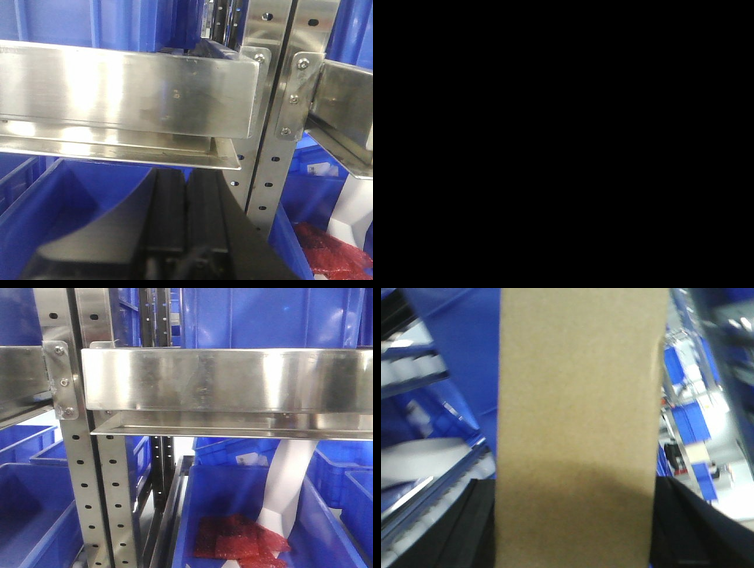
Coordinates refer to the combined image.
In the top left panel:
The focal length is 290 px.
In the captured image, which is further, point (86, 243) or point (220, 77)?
point (220, 77)

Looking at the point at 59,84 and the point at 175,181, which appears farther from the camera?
the point at 59,84

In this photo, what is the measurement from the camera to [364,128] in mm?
281

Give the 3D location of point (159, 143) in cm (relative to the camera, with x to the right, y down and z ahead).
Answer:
(-1.9, 1.5, 27.5)

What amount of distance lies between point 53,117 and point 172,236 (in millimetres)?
209

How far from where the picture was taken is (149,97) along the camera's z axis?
9.59 inches

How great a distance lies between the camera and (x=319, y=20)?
33.7cm

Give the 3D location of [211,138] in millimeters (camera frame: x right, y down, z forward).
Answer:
(33, 13, 304)

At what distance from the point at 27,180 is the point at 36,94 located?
680mm

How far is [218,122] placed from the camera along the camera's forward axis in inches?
9.96

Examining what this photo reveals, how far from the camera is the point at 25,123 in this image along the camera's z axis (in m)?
0.261

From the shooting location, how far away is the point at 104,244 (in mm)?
67

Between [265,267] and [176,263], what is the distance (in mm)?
21

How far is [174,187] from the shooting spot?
0.100 m

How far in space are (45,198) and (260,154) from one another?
0.601 m

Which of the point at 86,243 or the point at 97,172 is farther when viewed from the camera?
the point at 97,172

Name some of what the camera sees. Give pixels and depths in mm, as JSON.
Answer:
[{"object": "steel shelf", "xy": [128, 87], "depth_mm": 240}]

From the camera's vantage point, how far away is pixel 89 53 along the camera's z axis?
22.9 cm
